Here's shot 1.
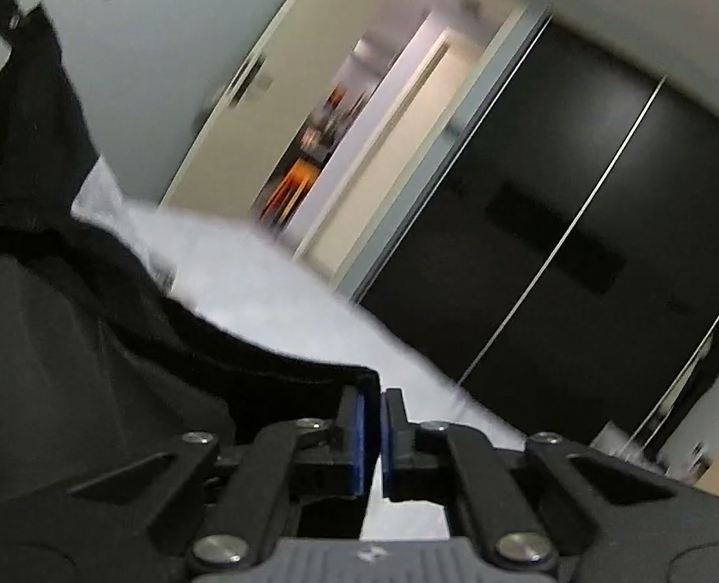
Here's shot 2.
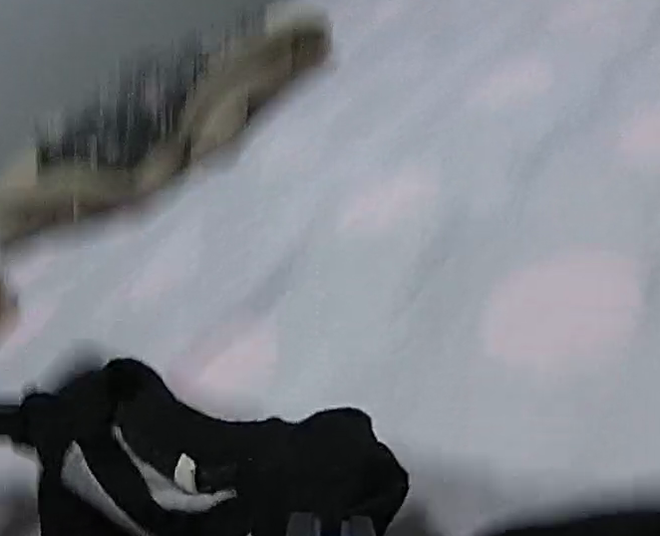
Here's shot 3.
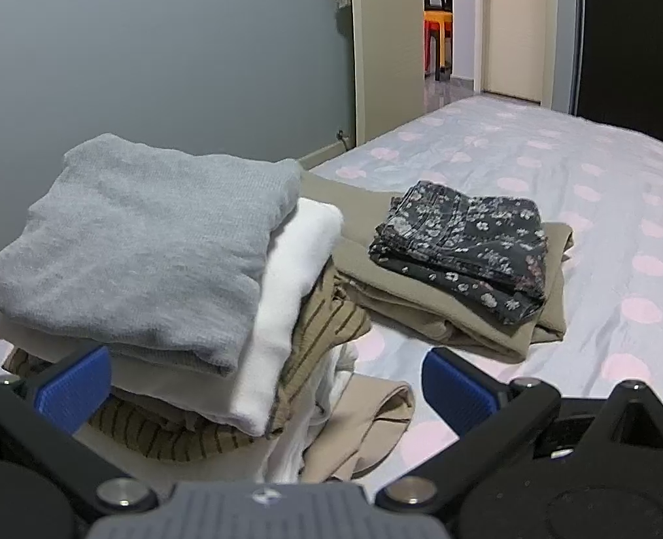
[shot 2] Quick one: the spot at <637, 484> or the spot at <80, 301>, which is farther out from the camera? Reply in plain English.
The more distant is the spot at <80, 301>.
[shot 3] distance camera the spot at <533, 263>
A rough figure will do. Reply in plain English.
The spot at <533, 263> sits about 2 feet away.
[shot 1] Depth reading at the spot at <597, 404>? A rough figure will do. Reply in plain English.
8 feet, roughly.
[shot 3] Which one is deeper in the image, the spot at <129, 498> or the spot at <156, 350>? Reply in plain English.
Farther: the spot at <156, 350>
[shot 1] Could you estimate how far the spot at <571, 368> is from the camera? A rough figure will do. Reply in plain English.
It's roughly 8 feet from the lens.
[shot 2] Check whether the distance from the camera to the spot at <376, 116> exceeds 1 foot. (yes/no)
yes
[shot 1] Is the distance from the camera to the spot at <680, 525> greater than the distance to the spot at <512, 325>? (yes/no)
no
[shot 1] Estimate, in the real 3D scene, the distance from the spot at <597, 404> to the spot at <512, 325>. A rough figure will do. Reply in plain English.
Roughly 2 feet.
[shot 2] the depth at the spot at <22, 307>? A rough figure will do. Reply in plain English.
It's roughly 2 feet from the lens.
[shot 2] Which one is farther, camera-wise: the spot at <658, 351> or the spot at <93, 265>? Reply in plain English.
The spot at <93, 265> is deeper.
